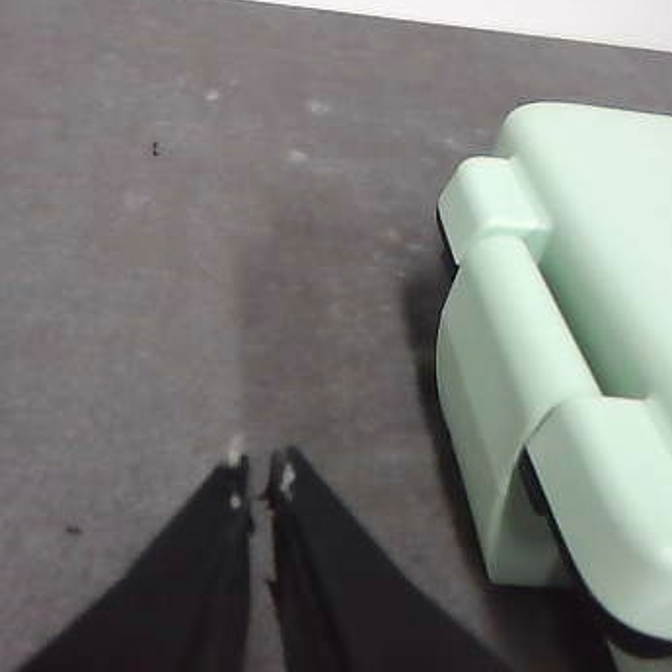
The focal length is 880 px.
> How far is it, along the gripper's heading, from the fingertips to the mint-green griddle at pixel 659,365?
8.7 centimetres
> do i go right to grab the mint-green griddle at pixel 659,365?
yes
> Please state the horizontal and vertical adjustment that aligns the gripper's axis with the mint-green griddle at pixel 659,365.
right 9.4 centimetres, then down 2.6 centimetres
